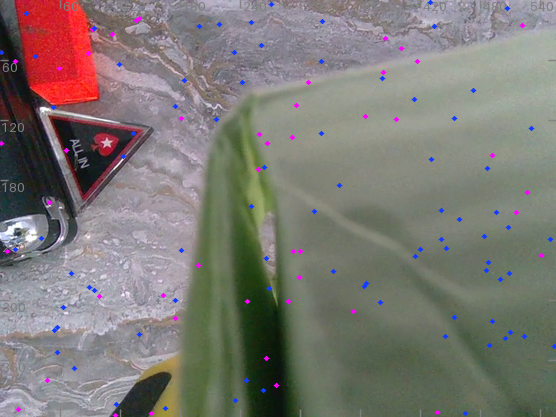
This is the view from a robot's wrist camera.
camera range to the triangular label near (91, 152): 0.218 m
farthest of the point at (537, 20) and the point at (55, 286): The point at (537, 20)
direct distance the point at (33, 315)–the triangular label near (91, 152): 0.110 m
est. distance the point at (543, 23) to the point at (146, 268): 0.374 m
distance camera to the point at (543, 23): 0.286 m
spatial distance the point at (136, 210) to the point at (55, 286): 0.069 m
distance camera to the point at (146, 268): 0.226 m
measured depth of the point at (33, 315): 0.213 m
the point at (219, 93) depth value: 0.240 m
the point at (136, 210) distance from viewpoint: 0.227 m
